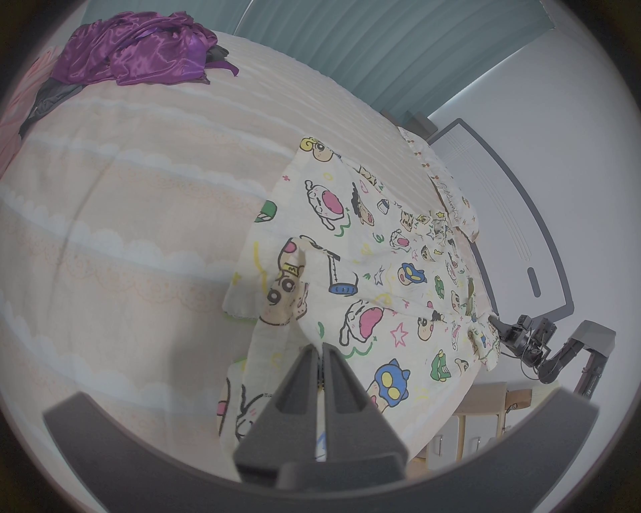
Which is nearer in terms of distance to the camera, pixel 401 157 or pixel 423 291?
pixel 423 291

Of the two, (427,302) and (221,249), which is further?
(427,302)

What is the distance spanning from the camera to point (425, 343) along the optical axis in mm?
163

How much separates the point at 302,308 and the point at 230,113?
24.2 centimetres

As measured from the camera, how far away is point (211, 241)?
10.4 centimetres

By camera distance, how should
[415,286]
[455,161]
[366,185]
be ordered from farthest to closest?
[455,161] → [366,185] → [415,286]

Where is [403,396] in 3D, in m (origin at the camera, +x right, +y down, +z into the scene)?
(0.075, 0.126, 0.119)

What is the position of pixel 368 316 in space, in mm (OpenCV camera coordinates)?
(38, 47, 129)

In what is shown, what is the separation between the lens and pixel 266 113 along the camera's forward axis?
0.660 feet

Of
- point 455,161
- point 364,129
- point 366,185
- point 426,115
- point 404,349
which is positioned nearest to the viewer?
point 404,349

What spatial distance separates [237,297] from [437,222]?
476 millimetres

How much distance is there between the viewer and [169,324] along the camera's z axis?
0.238ft

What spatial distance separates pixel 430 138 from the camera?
1093 mm

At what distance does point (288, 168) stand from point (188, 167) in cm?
9.6

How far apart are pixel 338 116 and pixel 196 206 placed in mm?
431

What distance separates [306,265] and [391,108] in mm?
1800

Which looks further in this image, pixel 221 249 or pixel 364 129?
pixel 364 129

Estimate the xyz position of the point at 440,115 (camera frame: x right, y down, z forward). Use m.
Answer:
(1.042, -1.208, 1.024)

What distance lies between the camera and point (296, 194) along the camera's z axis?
15.7 cm

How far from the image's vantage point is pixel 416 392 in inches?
5.26

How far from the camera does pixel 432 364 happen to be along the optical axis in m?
0.164

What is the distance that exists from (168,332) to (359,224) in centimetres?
19.2

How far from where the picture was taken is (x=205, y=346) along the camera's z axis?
3.11 inches
